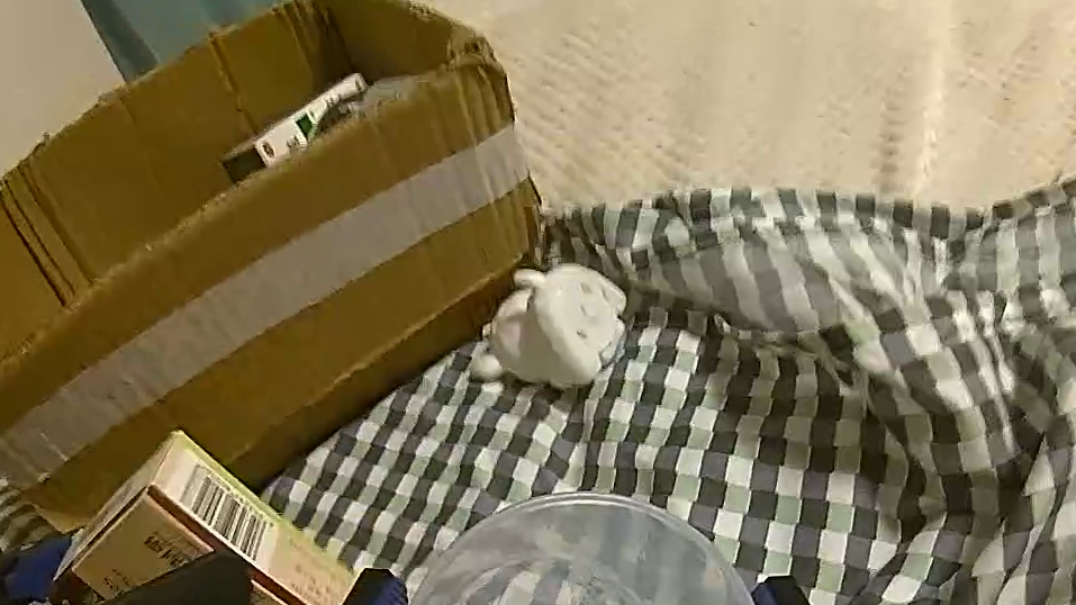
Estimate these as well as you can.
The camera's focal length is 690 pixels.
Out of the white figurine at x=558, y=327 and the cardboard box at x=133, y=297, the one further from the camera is the white figurine.
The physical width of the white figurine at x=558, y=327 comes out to 5.8 cm.
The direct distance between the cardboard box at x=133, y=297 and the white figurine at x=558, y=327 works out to 16.8 cm.
